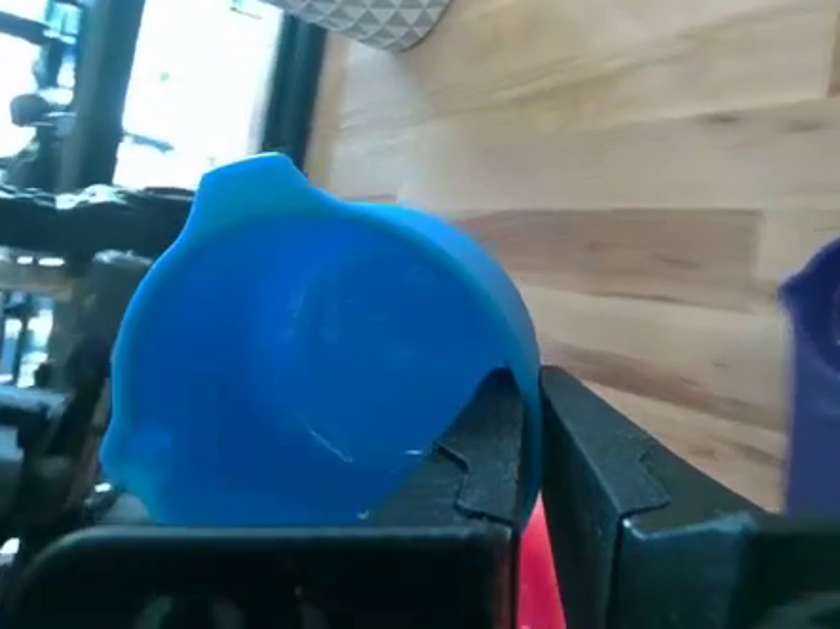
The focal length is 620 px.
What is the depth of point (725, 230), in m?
0.266
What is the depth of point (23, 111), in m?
0.891
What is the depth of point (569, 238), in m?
0.333
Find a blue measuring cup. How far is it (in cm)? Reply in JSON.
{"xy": [327, 318], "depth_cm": 13.3}
